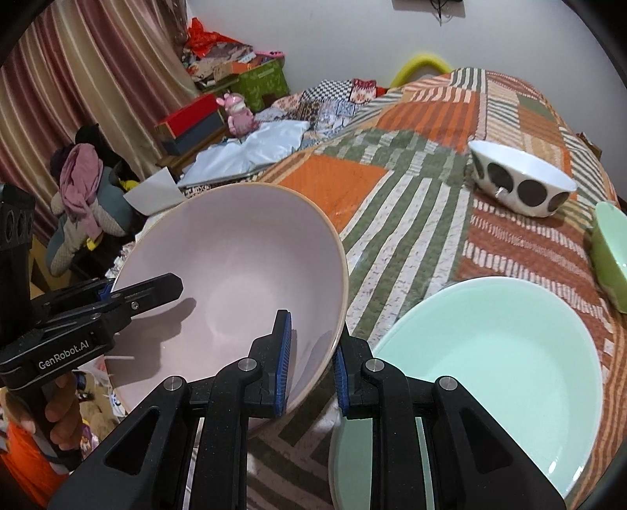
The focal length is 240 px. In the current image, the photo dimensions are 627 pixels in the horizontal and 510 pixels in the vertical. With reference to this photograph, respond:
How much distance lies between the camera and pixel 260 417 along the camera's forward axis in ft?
0.21

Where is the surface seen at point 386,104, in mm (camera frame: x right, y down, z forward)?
(190, -368, 464)

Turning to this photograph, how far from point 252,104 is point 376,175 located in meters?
1.38

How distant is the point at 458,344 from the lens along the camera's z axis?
12.0 cm

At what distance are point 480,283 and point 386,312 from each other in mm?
69

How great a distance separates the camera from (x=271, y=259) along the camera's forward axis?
0.530 ft

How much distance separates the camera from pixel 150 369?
0.12 m

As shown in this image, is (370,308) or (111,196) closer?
(370,308)

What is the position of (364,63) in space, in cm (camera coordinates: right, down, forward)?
(37.1, -125.2, 112.8)

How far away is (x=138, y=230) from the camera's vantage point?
0.84 m

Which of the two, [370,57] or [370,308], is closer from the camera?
[370,308]

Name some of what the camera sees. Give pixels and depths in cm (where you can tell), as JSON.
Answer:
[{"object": "large mint green plate", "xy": [502, 353], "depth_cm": 10.8}, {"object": "small green bowl", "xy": [611, 255]}, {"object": "pink figurine", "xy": [239, 114], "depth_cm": 84.9}]

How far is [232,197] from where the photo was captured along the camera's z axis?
16.1 cm

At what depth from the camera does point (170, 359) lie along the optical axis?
0.14 metres

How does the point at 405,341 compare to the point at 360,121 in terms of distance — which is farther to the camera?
the point at 360,121

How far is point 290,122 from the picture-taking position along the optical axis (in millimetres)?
798

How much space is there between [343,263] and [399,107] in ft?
1.43

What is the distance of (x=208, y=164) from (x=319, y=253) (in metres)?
0.75
